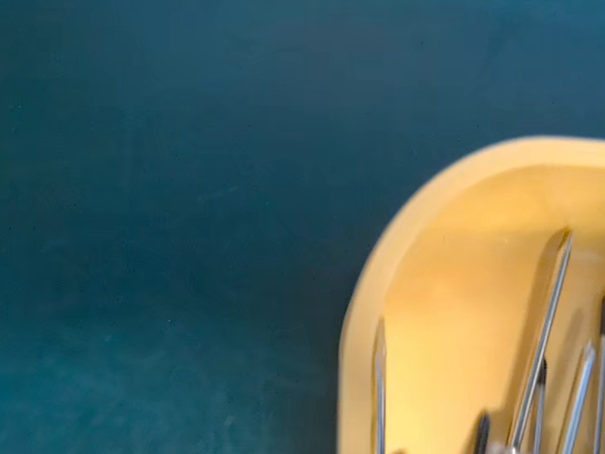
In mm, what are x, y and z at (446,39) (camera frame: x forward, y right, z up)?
(178, 48, 57)

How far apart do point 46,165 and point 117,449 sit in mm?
73

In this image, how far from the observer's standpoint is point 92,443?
16.5cm

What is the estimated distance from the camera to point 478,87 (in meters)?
0.178

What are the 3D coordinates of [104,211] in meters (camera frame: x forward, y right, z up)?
(0.168, -0.050, 0.004)

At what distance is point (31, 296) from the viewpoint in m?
0.166

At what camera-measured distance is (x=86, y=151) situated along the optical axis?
0.168 m

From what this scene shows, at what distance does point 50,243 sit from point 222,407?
0.199 feet

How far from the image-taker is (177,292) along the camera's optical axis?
0.168 m

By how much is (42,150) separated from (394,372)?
0.111 meters

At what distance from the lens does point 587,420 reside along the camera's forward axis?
0.171 meters

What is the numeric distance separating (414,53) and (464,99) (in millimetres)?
21

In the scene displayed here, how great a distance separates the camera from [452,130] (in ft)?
0.580

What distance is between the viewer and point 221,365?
0.168m

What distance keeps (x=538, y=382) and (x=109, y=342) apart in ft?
0.416

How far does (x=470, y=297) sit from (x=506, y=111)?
60mm

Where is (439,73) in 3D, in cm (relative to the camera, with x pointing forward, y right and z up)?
(17.8, 4.5, 4.7)

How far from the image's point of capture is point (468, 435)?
6.69 inches
